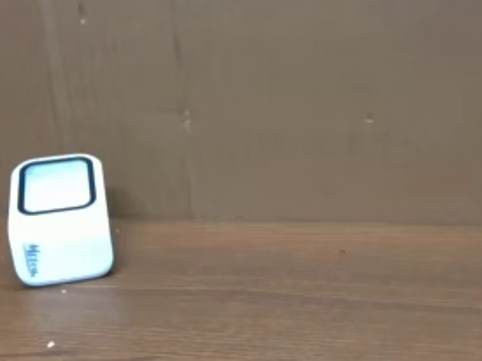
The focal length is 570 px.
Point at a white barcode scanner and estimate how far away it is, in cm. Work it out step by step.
Location: (62, 251)
Edges: (7, 226), (108, 213)
Size in the image = sqrt((108 - 7)^2 + (226 - 213)^2) = 102 px
True size ≈ 8.9 cm
Distance from the camera = focal length * true size / size in the image = 570 * 8.9 / 102 = 49.7 cm
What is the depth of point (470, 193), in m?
0.590
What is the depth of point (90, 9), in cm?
57.8
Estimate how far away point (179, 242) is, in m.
0.600
